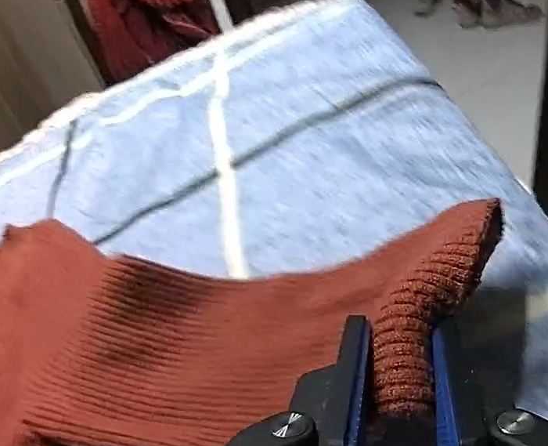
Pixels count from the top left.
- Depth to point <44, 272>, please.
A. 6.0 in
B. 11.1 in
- B
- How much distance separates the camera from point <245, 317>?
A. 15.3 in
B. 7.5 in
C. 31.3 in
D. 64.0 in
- B
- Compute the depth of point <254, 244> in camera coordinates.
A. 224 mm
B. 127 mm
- A
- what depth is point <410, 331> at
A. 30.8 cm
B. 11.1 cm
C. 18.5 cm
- B
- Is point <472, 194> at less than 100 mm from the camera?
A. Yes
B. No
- B
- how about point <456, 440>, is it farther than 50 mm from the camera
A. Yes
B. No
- A
